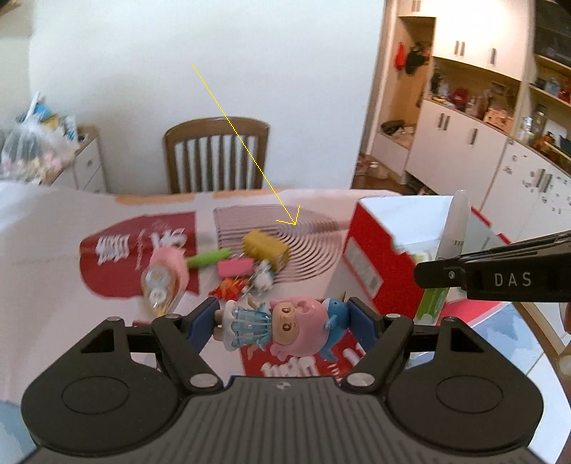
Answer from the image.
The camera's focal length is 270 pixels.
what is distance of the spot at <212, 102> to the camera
The depth is 100.1 cm.

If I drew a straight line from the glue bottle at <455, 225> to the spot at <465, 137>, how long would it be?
Roughly 226.7 cm.

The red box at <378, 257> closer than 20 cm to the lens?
no

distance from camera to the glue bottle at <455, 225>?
Roughly 15.2 cm.

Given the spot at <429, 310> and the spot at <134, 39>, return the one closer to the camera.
The spot at <429, 310> sits closer.

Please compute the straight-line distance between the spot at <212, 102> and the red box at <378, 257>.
Just about 98.2 cm.

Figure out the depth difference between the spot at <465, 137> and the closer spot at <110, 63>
98.8 cm behind.

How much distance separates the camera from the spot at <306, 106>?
Roughly 113.3 cm from the viewpoint.

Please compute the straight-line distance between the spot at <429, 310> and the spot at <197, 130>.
Approximately 107.9 cm.

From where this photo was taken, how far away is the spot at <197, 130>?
The spot at <197, 130> sits about 100.7 cm away.

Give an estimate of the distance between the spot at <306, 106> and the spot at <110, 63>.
Close to 90.8 cm.

